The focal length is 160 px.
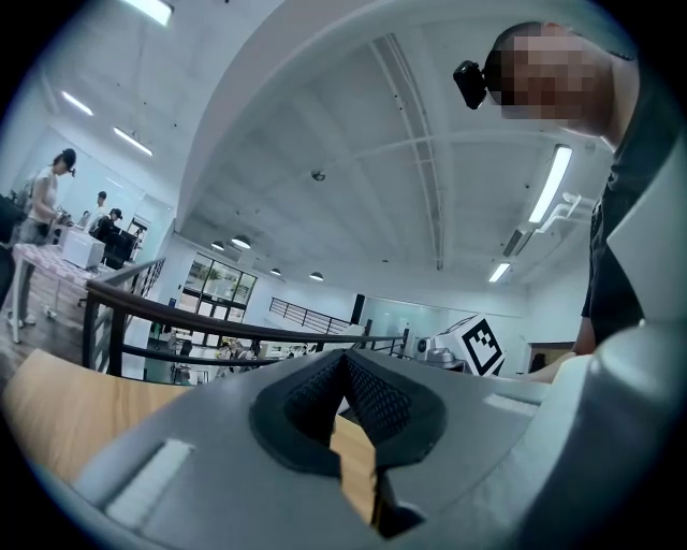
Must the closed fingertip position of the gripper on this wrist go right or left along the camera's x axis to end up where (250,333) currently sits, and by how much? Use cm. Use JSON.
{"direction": "left", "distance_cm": 56.7}

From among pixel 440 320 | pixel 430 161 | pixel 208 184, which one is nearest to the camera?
pixel 430 161

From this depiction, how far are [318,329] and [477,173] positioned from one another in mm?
6993

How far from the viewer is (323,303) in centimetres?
685.6

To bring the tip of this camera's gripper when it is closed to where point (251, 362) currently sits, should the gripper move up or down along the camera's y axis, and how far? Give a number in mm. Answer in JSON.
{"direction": "down", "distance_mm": 546}

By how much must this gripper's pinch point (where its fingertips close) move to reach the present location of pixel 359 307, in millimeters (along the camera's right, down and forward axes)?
(690, 1515, 6725)

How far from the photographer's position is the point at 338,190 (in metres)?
3.203

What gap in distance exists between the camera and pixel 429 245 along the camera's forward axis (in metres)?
4.171

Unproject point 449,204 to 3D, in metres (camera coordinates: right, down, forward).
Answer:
(1.827, -1.148, 2.378)

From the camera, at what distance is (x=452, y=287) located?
469.9 cm

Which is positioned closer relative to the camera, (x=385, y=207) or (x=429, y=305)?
(x=385, y=207)

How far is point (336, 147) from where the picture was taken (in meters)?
2.223

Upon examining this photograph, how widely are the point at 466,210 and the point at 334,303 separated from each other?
5630 mm

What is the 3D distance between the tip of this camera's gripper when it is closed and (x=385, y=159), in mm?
2860

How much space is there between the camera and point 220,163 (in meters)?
2.867

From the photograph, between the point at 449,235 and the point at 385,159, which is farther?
the point at 449,235

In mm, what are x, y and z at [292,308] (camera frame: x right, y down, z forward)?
(-2284, 1707, 7078)

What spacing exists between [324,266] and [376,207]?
4.238m

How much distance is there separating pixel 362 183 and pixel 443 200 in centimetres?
149.6

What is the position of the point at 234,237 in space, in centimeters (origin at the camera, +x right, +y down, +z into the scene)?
(-268.3, -82.9, 354.5)

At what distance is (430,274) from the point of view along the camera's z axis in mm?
5154

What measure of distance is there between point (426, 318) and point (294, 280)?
5843 mm

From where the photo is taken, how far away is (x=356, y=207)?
3.580 metres

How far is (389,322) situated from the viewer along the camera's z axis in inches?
245.95

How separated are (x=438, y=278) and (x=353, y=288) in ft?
10.277

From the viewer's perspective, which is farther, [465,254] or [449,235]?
[465,254]

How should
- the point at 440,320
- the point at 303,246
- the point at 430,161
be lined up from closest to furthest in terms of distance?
1. the point at 430,161
2. the point at 440,320
3. the point at 303,246
